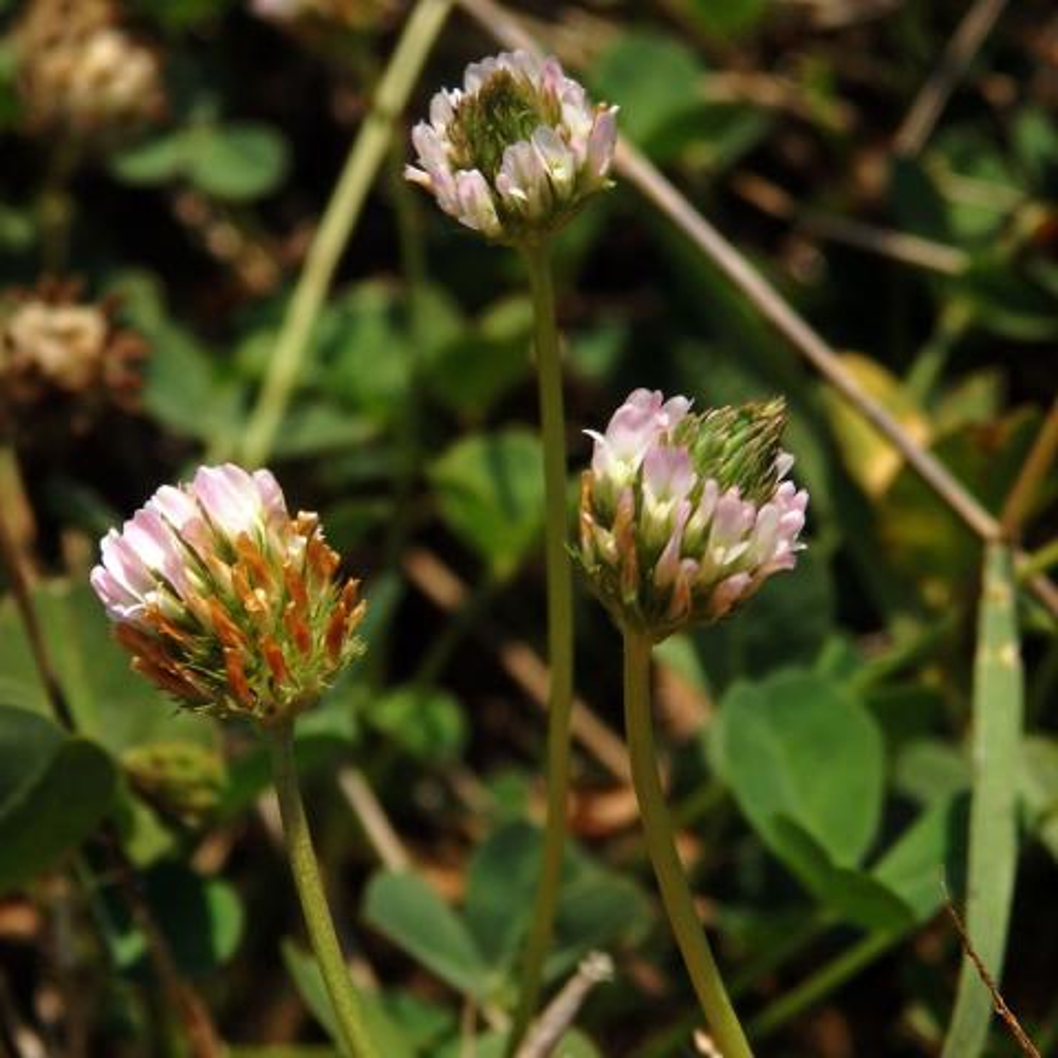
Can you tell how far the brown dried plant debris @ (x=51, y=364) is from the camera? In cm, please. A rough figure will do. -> The depth is 22 centimeters.
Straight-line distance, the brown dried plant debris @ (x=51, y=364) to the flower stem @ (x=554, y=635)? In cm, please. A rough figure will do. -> I get 6 centimeters.
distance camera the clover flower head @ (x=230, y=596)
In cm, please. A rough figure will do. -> Roughly 16 centimeters.
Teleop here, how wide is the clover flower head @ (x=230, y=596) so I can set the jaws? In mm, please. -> My estimate is 13 millimeters.
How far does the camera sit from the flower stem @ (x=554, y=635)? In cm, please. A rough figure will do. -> The depth is 17 centimeters.
